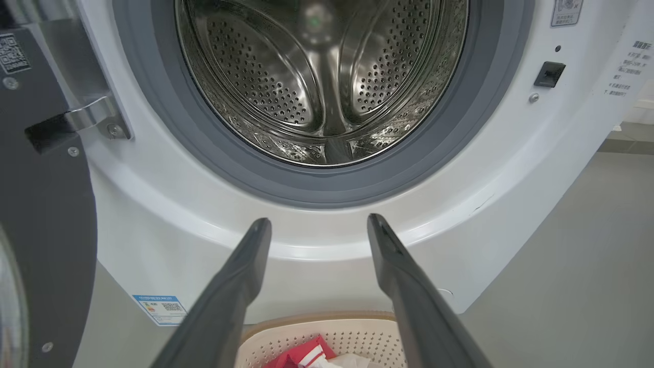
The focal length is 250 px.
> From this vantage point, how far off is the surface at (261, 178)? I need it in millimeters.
About 253 mm.
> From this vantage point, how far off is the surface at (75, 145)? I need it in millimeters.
About 172 mm.
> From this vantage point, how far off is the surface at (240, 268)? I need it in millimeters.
About 75 mm.
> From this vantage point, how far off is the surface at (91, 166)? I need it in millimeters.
About 212 mm.
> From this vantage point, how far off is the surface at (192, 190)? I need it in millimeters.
About 255 mm.
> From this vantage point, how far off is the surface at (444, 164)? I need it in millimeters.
About 261 mm.
